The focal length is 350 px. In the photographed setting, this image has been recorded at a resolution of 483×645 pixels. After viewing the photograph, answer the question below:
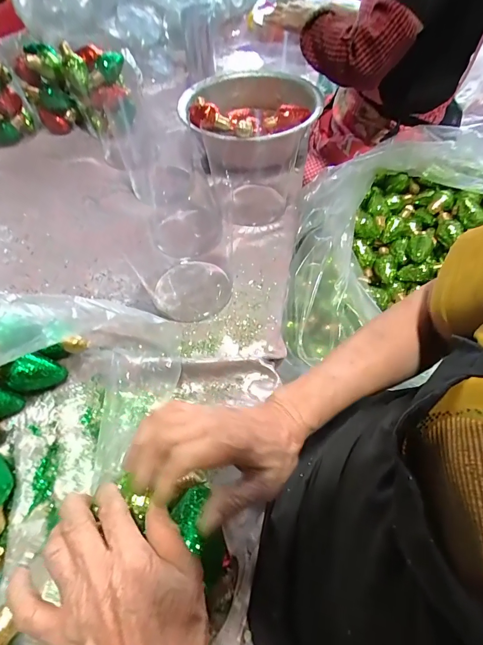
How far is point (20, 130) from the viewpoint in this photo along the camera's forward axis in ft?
2.752

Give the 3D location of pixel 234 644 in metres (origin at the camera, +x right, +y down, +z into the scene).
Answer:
(-0.006, 0.302, 0.329)

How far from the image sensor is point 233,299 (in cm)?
54.6

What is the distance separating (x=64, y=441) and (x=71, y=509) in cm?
23.5

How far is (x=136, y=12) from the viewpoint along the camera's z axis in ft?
3.504

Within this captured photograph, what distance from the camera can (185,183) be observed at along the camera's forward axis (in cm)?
71.0

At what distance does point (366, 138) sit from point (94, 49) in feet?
2.153

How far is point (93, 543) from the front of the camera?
8.40 inches

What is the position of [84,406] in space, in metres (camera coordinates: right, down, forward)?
(-0.207, 0.111, 0.465)

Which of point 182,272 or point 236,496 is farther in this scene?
point 182,272

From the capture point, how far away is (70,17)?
1045 mm

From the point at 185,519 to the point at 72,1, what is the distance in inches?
56.87

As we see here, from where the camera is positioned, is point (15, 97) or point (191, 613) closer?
point (191, 613)

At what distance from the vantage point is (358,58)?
66.9 cm

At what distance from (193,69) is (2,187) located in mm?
567

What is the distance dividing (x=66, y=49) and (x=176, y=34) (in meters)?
0.447

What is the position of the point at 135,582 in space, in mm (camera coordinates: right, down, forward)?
(-60, 147, 198)

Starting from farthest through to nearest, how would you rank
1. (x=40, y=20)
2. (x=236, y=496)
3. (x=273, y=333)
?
1. (x=40, y=20)
2. (x=273, y=333)
3. (x=236, y=496)

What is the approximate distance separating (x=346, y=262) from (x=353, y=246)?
0.093m

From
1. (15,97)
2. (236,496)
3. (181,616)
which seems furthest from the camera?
(15,97)

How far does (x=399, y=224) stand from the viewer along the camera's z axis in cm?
81.4

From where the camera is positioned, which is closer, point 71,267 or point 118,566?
point 118,566

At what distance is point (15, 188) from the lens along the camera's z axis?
29.52 inches
